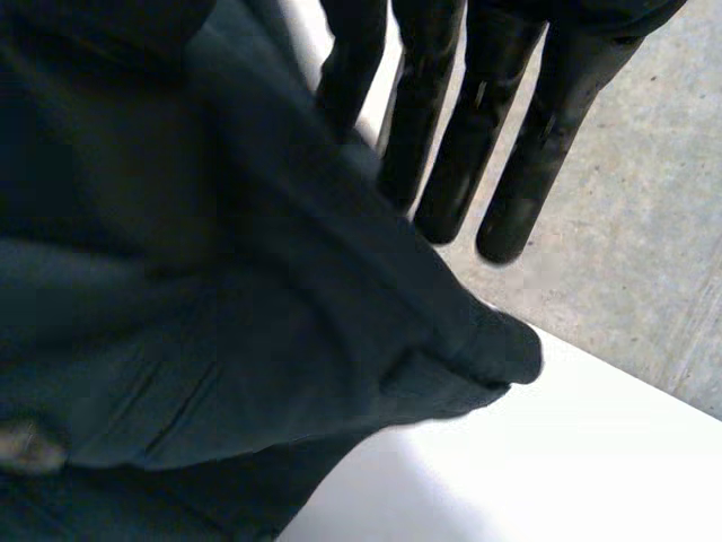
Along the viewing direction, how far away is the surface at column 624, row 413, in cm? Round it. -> 38
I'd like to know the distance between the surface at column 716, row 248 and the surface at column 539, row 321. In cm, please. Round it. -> 20
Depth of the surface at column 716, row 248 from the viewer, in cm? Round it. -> 44
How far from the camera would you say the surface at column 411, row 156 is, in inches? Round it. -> 6
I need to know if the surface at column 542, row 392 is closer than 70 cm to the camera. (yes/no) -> Yes.
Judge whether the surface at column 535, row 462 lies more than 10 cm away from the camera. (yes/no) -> Yes.
